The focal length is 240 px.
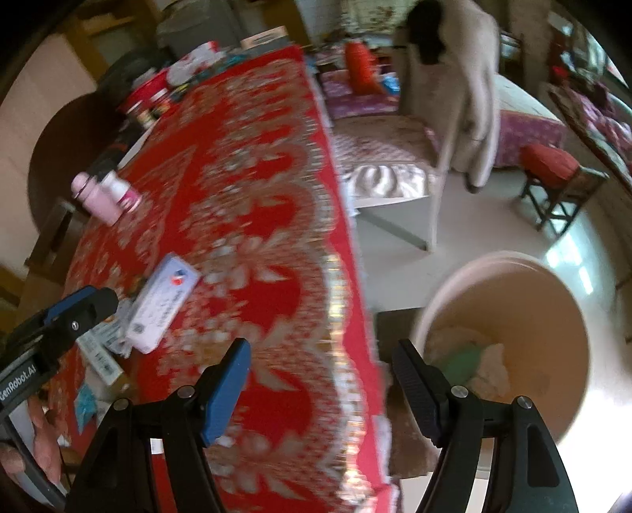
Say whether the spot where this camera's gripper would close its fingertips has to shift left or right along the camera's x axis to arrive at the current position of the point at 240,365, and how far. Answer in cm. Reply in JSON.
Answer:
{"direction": "left", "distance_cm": 3.5}

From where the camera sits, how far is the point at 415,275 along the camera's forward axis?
38.61 inches

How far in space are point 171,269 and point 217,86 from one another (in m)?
0.738

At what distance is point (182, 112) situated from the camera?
2.044 ft

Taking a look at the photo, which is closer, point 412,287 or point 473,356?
point 473,356

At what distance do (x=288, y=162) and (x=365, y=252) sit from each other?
815 millimetres

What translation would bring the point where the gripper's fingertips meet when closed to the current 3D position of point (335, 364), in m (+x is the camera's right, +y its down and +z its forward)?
(0.014, 0.031, 0.061)

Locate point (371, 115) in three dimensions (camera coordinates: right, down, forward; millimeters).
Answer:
(237, -718, 866)

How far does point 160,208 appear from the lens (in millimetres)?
371

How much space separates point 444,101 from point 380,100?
0.606 m

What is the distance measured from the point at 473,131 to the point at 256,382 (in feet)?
2.216

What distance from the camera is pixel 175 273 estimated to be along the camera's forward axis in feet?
0.778

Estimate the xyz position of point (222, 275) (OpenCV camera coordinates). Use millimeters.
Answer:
(-105, -6, 258)

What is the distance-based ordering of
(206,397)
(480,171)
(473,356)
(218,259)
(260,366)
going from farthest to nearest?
(480,171) → (473,356) → (218,259) → (260,366) → (206,397)

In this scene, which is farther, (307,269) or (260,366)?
(307,269)

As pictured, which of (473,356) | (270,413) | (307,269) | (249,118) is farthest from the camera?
(249,118)

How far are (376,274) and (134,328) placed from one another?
3.085 feet

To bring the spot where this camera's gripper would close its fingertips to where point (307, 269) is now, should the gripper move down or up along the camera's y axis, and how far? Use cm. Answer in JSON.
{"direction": "up", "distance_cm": 4.7}

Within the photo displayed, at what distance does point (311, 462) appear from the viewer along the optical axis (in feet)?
0.512

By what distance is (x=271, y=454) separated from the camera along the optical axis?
166mm

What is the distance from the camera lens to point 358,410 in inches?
6.99

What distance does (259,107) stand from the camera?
45.9 cm

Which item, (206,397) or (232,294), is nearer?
(206,397)

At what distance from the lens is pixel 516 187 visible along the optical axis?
1011 millimetres

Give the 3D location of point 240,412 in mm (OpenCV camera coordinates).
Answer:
(-69, 118, 189)

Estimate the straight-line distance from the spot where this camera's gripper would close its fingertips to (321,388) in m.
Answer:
0.073

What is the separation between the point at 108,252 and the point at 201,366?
0.409 meters
